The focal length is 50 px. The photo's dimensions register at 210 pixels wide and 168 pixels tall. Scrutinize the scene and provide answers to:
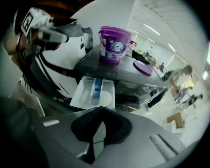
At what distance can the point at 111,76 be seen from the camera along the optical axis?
0.642ft

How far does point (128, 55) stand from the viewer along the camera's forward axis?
0.402m

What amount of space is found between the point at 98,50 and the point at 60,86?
55.4 cm

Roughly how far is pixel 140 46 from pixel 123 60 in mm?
6346

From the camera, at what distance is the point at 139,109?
310mm

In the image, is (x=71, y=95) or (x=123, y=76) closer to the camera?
(x=123, y=76)

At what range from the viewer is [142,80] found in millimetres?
204

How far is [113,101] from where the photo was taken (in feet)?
0.575

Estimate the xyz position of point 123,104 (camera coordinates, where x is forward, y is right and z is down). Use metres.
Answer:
(0.272, 0.119, 0.133)

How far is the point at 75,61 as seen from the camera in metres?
0.406

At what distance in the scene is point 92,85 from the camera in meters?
0.253

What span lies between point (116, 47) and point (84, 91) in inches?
10.00

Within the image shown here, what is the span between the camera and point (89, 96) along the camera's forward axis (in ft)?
0.705

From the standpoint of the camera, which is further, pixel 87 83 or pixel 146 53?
pixel 146 53

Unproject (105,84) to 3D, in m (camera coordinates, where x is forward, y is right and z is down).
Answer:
(0.244, 0.009, 0.012)

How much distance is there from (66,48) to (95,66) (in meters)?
0.305

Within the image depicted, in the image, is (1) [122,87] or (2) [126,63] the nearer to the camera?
(1) [122,87]
